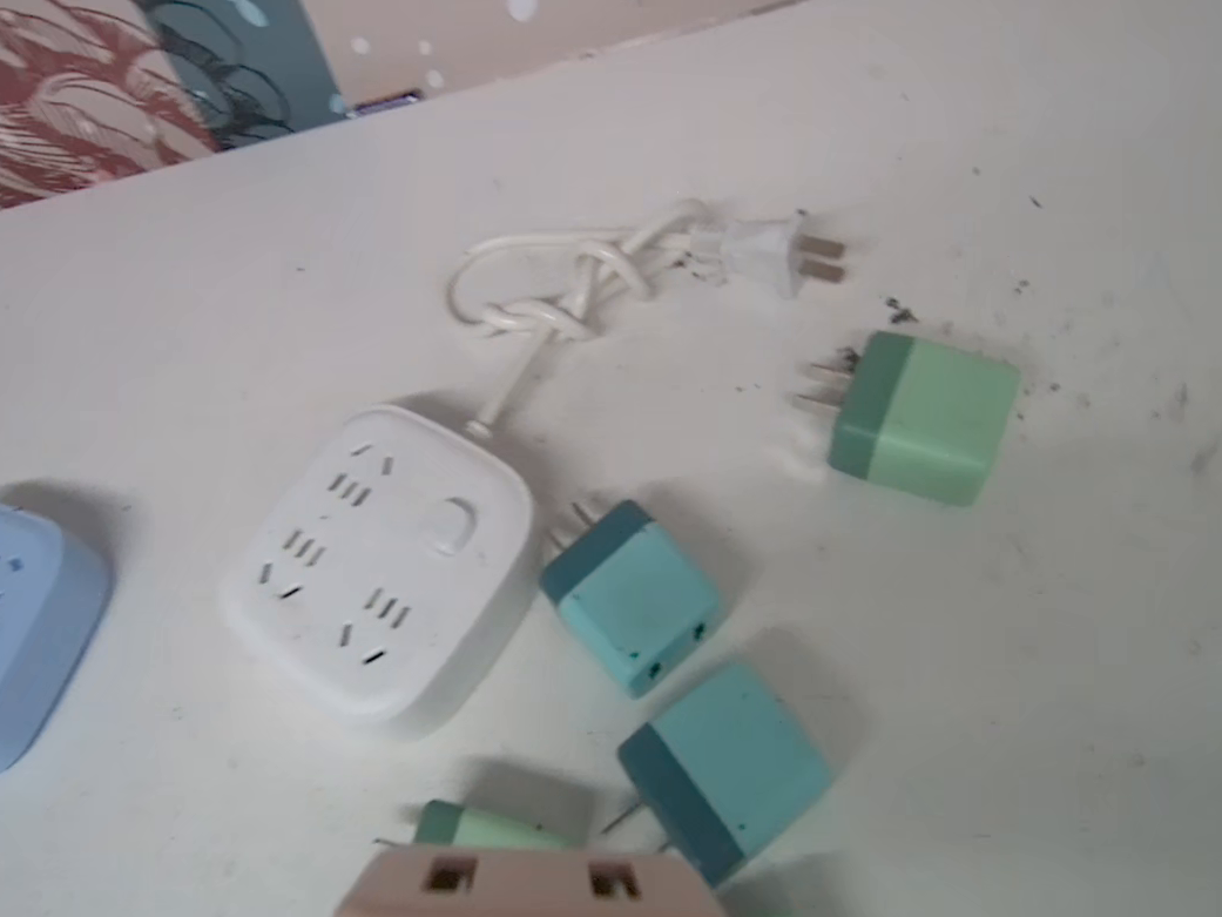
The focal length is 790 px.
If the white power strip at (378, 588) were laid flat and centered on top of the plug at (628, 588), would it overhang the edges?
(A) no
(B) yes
(B)

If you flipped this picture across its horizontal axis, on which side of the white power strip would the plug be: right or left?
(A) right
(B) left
(A)

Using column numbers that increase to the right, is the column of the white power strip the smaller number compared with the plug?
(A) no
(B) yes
(B)

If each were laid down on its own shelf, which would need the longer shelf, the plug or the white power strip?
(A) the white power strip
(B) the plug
(A)

